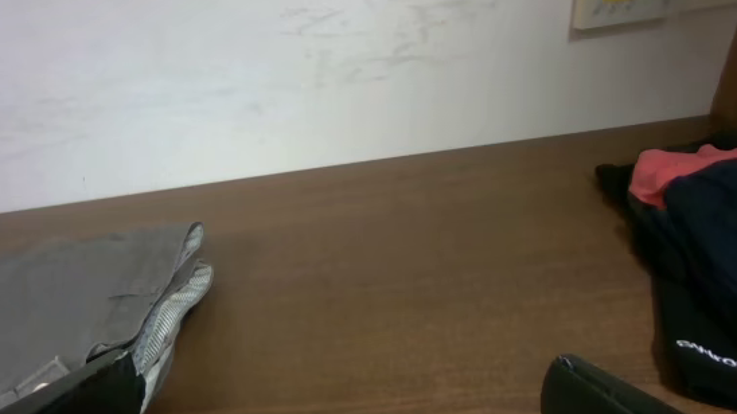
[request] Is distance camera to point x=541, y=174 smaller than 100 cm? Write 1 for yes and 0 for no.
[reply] 1
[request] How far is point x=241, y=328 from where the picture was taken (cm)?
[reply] 35 cm.
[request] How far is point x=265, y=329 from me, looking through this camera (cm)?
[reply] 35 cm.
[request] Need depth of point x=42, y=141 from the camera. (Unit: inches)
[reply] 22 in.
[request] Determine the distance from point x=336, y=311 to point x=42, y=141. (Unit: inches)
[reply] 20 in.
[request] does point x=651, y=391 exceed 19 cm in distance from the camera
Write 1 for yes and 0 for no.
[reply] 1
